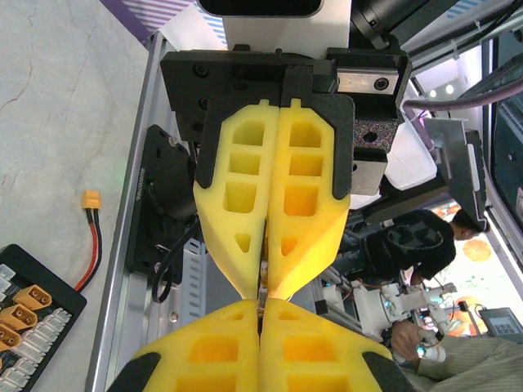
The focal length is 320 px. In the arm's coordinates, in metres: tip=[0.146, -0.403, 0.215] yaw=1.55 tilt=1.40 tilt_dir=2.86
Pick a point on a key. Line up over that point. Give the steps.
Key: pixel (261, 284)
Going straight down, the gripper lands: left of the picture
Error right in the picture ≈ -0.005 m (measured parallel to the ground, though from here the point appears right of the landing spot)
Error up in the picture ≈ 0.007 m
Picture right, in the arm's axes = (cos(yaw), sin(yaw)) = (cos(1.55), sin(1.55)) = (0.021, 1.000)
Picture up, in the arm's axes = (-sin(yaw), cos(yaw)) = (-1.000, 0.021)
Move = error right * picture right + error up * picture up = -0.005 * (0.021, 1.000) + 0.007 * (-1.000, 0.021) = (-0.007, -0.005) m
Goal = tip + move = (0.146, -0.403) + (-0.007, -0.005) = (0.139, -0.408) m
Length of the move = sqrt((-0.007)^2 + (-0.005)^2) = 0.009 m
Lined up before the move (within 0.02 m)? 0.009 < 0.02, so yes
